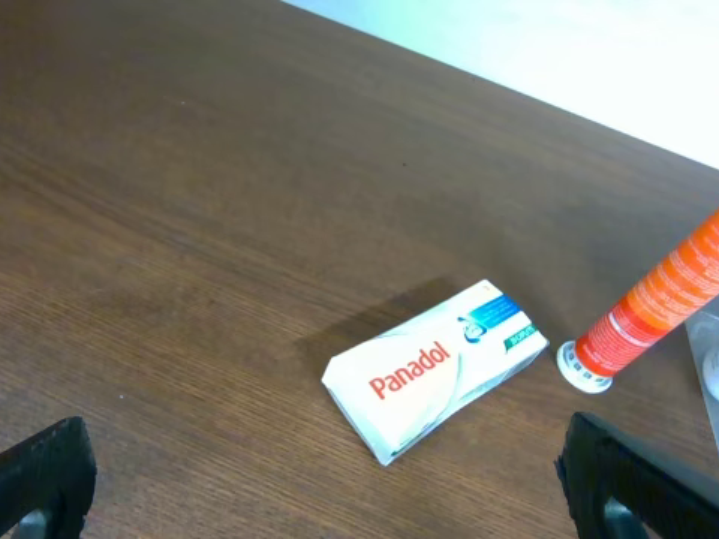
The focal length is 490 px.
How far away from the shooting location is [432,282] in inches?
12.74

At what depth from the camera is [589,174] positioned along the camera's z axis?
0.48m

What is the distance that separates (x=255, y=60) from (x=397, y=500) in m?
0.40

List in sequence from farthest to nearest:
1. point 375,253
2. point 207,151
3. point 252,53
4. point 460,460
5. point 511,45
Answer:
point 511,45 > point 252,53 > point 207,151 > point 375,253 > point 460,460

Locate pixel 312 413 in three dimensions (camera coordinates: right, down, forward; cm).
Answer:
(-2.3, 7.1, 23.8)

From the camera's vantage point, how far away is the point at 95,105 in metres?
0.35

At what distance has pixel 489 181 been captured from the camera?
42.6cm

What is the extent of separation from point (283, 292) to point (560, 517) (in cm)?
18.3

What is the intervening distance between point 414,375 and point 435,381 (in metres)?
0.01

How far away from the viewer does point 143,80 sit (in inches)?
15.27

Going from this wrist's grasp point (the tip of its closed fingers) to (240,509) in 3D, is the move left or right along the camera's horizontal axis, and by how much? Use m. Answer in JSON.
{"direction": "left", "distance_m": 0.044}

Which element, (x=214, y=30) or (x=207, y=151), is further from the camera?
(x=214, y=30)

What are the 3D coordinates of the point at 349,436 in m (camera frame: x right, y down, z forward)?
(-0.005, 0.081, 0.236)

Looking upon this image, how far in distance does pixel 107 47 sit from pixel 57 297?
27.2cm

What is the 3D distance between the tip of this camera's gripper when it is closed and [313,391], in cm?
15.5

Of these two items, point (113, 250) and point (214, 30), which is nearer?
point (113, 250)

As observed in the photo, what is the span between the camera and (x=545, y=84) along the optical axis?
0.57 m

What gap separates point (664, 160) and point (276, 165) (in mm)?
443

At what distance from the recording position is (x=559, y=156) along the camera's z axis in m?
0.49

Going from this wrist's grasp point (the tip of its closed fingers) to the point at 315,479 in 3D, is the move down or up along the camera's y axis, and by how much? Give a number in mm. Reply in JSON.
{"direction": "down", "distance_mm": 61}

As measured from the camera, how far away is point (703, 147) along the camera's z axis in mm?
568

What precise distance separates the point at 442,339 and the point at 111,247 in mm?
191

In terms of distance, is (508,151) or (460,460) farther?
(508,151)

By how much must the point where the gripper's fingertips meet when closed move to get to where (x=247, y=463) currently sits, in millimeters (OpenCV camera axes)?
(-43, 53, 119)

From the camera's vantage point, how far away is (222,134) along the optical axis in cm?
36.8

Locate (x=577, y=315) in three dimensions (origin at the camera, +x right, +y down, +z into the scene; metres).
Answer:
(0.149, 0.031, 0.341)

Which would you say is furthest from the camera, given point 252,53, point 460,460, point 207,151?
point 252,53
